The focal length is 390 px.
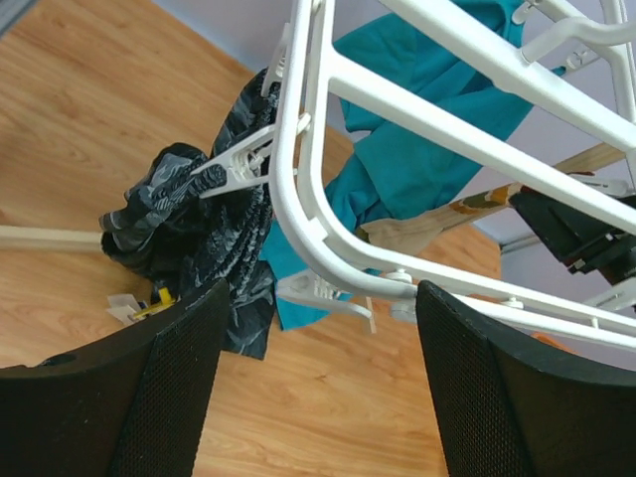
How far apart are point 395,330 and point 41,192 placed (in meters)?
0.598

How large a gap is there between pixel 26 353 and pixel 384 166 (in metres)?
0.472

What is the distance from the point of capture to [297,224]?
0.135 meters

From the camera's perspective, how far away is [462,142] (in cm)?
20.3

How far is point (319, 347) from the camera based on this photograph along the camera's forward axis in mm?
630

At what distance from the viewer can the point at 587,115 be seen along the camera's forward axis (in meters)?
0.286

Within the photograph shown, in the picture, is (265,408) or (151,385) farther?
(265,408)

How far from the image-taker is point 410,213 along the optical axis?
21.21 inches

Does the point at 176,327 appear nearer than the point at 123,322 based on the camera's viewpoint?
Yes

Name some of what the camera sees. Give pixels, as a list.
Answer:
- white plastic rectangular hanger [298,119]

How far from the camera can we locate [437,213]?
19.33 inches

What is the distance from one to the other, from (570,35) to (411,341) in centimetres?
61.1

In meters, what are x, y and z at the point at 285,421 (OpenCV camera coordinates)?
(-0.056, 0.260, 0.557)

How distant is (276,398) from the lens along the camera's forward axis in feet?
1.836

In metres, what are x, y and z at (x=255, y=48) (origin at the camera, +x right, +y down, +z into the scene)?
(-0.127, -0.356, 0.710)

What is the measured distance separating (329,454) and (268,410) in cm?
12.3

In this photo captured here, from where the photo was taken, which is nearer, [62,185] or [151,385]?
[151,385]

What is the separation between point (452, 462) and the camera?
0.356 ft
